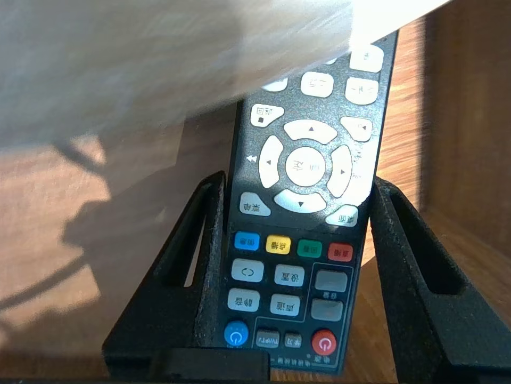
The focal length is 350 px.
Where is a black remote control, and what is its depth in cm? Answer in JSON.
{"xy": [310, 119], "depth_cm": 10.5}
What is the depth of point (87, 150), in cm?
15.2
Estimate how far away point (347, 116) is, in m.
0.105
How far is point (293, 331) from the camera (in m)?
0.112
